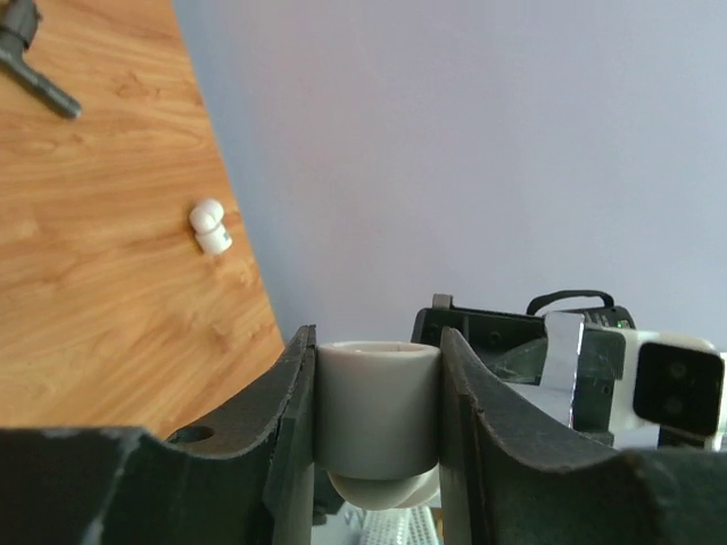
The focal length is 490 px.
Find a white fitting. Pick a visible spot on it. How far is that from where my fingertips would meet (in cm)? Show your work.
Where the fingertips would meet: pixel (381, 335), depth ≈ 14.9 cm
White fitting: pixel (215, 239), depth ≈ 61.5 cm
Ahead = object depth - fingertip depth = 61.5 - 14.9 = 46.6 cm
Right of the fingertips ≈ -21.3 cm
Down from the fingertips ≈ -6.5 cm
Distance = √(ahead² + right² + down²) = √(46.6² + (-21.3)² + (-6.5)²) = 51.6 cm
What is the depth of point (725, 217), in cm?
69.1
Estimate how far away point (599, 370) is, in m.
0.228
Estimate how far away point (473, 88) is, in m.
0.701
